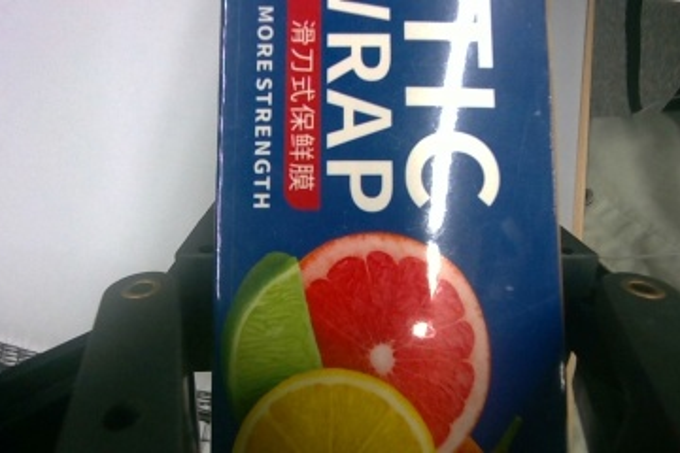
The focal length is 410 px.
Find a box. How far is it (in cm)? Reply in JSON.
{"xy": [388, 316], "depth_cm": 6.4}
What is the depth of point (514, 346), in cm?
6.5
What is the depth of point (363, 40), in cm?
7.0
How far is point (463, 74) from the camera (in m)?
0.07
